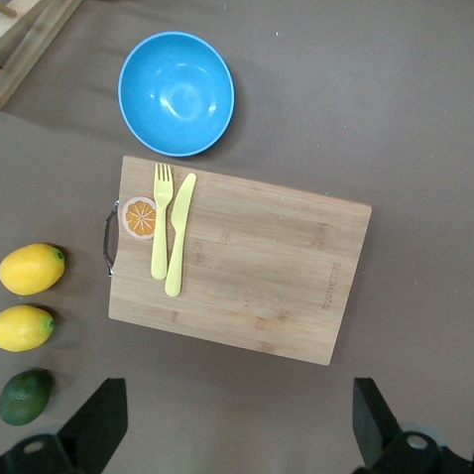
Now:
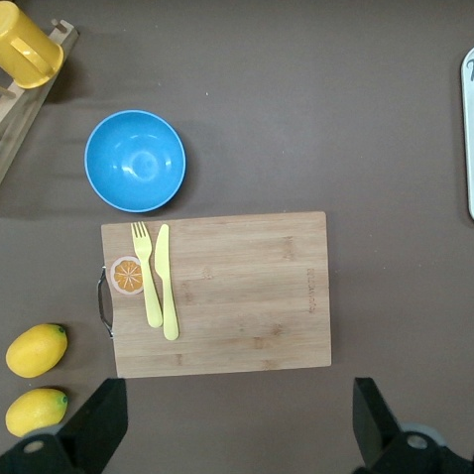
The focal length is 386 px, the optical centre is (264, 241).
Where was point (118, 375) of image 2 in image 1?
[109, 315]
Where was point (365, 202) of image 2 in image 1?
[419, 208]
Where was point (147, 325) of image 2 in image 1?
[149, 274]
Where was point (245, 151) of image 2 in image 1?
[303, 114]
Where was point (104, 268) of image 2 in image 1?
[117, 203]
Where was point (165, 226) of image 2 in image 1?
[192, 175]
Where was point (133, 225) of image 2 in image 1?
[158, 165]
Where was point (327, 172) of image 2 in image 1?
[388, 162]
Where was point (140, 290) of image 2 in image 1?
[150, 236]
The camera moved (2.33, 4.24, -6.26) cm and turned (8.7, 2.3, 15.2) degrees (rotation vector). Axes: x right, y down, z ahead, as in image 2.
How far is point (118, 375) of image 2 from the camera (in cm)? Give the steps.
Same point in image 1: (109, 315)
Lens distortion: small
Without the rotation = (109, 315) rotated by (-8.7, -2.3, -15.2) degrees = (117, 423)
Disparity in y = 423 - 375 = 48 px
Pixels from centre = 423 - 241 = 182 px
Depth = (focal length * move down - pixels from centre * move ahead) / disparity = (386 * 4.24 - 182 * (-6.26)) / 48 = (1636.64 - (-1139.32)) / 48 = 2775.96 / 48 = 57.8 cm
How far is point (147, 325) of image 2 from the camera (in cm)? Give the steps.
Same point in image 1: (149, 274)
Lens distortion: small
Without the rotation = (149, 274) rotated by (-8.7, -2.3, -15.2) degrees = (149, 367)
Disparity in y = 367 - 325 = 42 px
Pixels from centre = 367 - 241 = 126 px
Depth = (focal length * move down - pixels from centre * move ahead) / disparity = (386 * 4.24 - 126 * (-6.26)) / 42 = (1636.64 - (-788.76)) / 42 = 2425.4 / 42 = 57.7 cm
